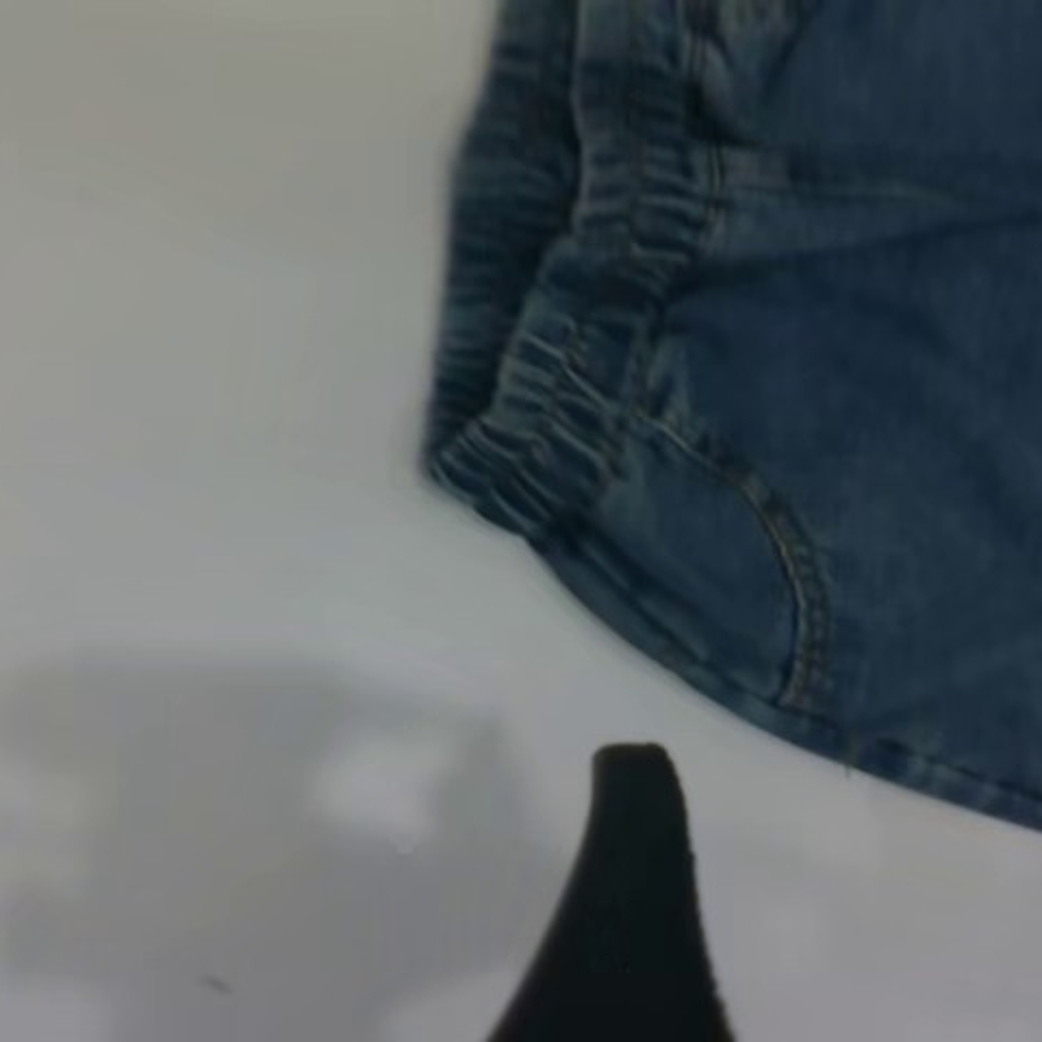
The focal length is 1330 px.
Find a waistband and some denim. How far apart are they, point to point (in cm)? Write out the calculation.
Waistband: pixel (585, 189), depth ≈ 38.9 cm
Denim: pixel (810, 352), depth ≈ 40.5 cm
Gap across the image ≈ 8.3 cm
Depth gap = 40.5 − 38.9 = 1.6 cm
Straight-line distance = √(gap across the image² + depth gap²) = √(8.3² + 1.6²) = 8.5 cm
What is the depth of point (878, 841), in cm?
40.5
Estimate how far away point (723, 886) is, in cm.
39.1
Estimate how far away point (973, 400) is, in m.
0.42
